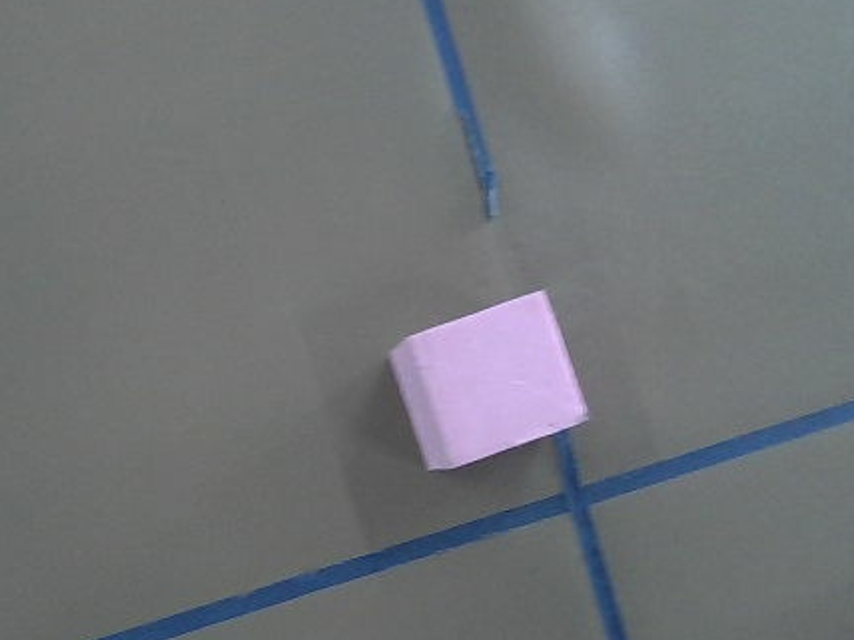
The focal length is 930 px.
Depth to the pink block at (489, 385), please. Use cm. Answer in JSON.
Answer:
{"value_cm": 38.3}
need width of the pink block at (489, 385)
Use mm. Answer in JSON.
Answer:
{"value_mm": 75}
